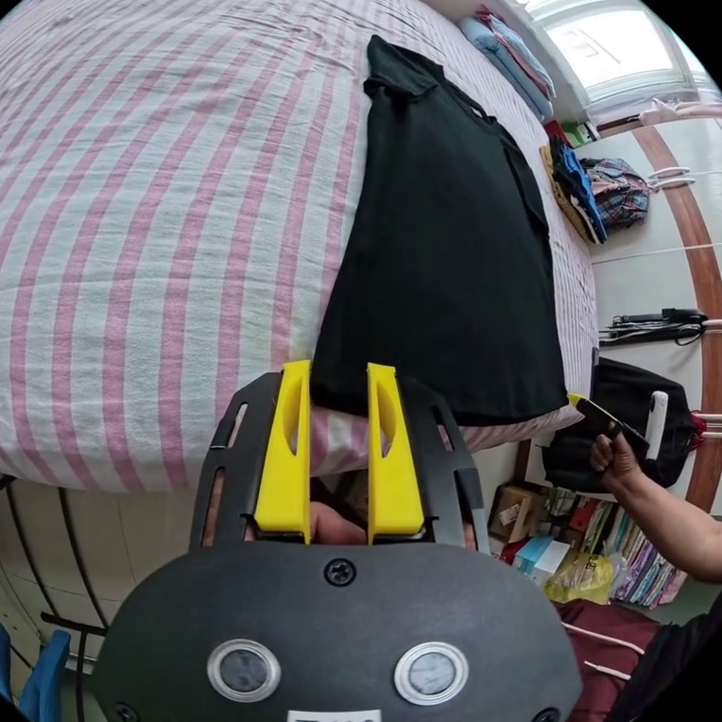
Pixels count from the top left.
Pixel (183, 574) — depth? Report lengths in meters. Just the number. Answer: 0.038
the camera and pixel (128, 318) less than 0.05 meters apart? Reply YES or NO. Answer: NO
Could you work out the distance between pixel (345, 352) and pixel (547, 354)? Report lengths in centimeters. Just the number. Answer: 42.9
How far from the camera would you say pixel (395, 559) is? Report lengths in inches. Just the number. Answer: 1.9
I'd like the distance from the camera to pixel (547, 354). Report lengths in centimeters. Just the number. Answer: 43.1
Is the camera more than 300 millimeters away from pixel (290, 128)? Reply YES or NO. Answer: NO
